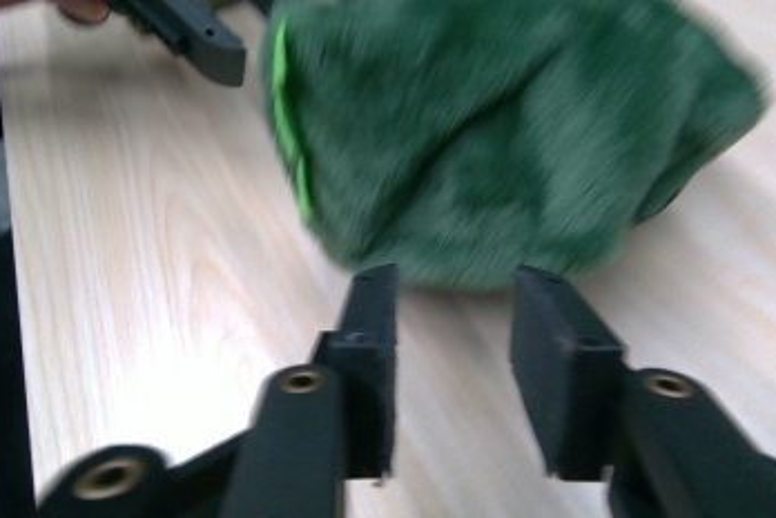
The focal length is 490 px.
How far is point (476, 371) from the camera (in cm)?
15.6
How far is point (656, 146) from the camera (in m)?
0.131
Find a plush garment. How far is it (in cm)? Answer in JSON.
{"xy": [498, 128], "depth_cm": 13.8}
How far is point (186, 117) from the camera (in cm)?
25.1
